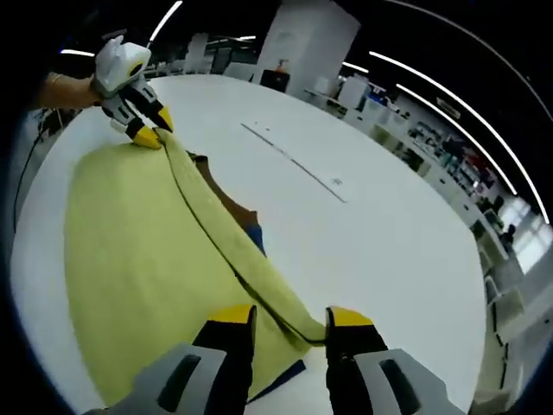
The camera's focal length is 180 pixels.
(1) The spot at x=152, y=265 is how far from the camera?
Solution: 0.116 m.
(2) Is the spot at x=370, y=220 nearer to the point the photo was taken from than the spot at x=375, y=106? Return a boolean.
Solution: True
(3) Is the spot at x=320, y=200 farther from the camera than the spot at x=133, y=181? Return a boolean.
Solution: True
(4) If I'm looking through this camera, how far away is the spot at x=411, y=352?
Solution: 0.125 m.
